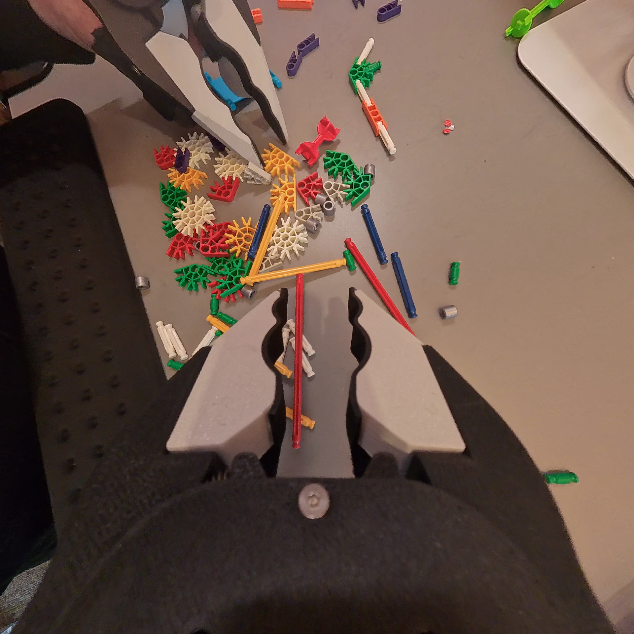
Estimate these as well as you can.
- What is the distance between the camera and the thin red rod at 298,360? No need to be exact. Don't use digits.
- Twenty centimetres
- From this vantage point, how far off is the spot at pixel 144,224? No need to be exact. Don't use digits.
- Twenty-five centimetres
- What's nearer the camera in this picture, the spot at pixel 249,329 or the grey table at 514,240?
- The spot at pixel 249,329
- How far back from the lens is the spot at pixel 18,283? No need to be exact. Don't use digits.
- Twenty-three centimetres
